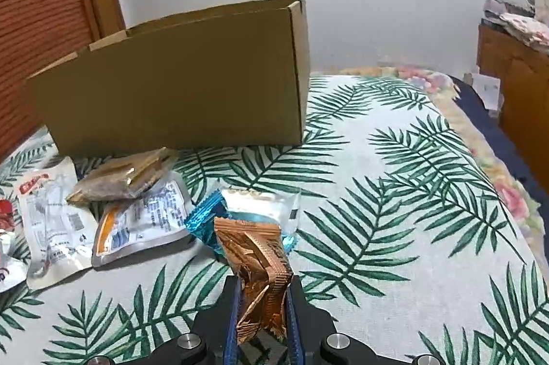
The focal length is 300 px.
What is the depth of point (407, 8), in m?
1.447
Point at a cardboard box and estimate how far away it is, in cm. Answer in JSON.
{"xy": [221, 76], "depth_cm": 22.7}
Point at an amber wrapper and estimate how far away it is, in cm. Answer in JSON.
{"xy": [256, 257], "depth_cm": 12.9}
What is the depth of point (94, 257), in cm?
18.8
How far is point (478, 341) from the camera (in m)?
0.112
